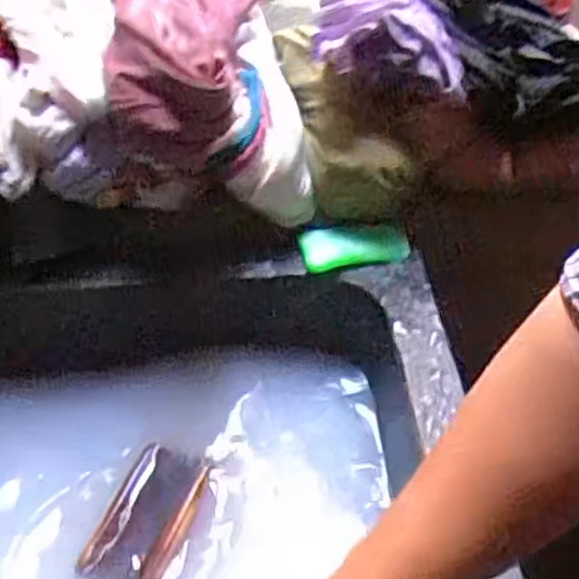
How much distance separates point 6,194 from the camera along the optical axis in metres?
0.571

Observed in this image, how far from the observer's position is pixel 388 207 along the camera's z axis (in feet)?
2.061

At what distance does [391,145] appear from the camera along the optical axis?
23.20 inches

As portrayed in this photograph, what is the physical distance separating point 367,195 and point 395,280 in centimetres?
7.6

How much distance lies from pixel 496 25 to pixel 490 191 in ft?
0.443

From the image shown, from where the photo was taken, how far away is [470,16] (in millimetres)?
615

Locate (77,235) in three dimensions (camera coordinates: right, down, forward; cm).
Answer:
(-17.3, -4.4, 59.7)

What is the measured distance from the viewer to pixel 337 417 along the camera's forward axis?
0.590 m

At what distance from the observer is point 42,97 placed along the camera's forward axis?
0.549 m

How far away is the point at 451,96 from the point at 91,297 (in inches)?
13.03

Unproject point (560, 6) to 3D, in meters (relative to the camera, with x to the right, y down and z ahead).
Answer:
(0.879, -0.917, 2.425)

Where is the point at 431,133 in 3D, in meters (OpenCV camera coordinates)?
(0.112, -0.123, 0.588)

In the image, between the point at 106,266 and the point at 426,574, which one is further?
the point at 106,266

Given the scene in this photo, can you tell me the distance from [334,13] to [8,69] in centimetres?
29.2

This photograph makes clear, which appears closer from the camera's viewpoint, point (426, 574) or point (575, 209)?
point (426, 574)

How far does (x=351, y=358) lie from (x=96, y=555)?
251 millimetres

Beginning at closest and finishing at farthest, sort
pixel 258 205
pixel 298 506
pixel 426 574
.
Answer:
1. pixel 426 574
2. pixel 298 506
3. pixel 258 205

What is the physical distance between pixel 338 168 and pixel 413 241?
0.298 feet

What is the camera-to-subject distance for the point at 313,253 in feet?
2.002

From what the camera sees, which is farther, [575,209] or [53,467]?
[575,209]

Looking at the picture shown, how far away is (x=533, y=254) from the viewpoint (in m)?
0.663

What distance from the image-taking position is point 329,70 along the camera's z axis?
0.591 meters

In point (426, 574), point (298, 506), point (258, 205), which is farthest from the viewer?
point (258, 205)
